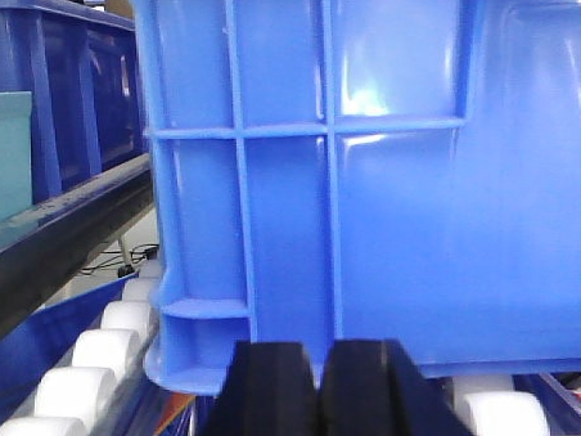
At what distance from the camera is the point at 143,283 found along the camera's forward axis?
0.370 meters

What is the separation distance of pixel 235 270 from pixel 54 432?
0.091 meters

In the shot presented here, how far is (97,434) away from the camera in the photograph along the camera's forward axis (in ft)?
0.836

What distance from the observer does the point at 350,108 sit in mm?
213

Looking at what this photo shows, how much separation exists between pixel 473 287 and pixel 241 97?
4.32 inches

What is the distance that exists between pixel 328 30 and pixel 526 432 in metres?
0.157

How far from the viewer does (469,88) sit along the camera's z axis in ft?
0.674

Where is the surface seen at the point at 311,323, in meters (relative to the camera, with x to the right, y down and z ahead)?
(0.008, 0.040, 0.243)

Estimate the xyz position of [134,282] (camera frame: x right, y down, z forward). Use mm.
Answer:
(-92, 38, 381)

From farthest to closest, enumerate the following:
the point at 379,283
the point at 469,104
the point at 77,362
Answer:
the point at 77,362, the point at 379,283, the point at 469,104

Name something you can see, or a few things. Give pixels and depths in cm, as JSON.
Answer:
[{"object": "dark blue bin", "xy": [441, 154], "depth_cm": 21.6}]

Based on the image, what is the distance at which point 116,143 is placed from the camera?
2.200 ft

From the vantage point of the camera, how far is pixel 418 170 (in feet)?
0.714

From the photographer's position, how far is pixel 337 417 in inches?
3.54

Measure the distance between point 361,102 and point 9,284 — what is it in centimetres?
24.9

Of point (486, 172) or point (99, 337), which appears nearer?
point (486, 172)

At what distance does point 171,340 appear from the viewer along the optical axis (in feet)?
0.840

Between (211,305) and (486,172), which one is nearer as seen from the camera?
(486,172)
